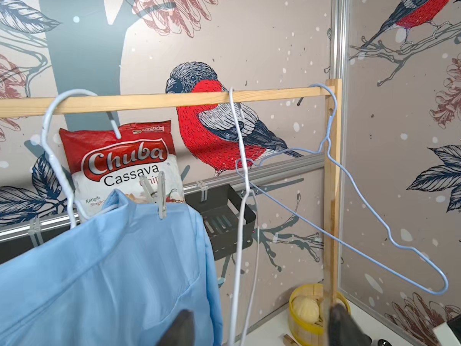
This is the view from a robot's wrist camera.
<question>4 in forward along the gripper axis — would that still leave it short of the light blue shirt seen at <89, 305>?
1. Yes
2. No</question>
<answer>2</answer>
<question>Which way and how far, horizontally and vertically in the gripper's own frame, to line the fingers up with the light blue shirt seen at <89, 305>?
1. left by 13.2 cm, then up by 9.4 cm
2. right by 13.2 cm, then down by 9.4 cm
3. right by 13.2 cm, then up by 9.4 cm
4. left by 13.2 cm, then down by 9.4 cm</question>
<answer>4</answer>
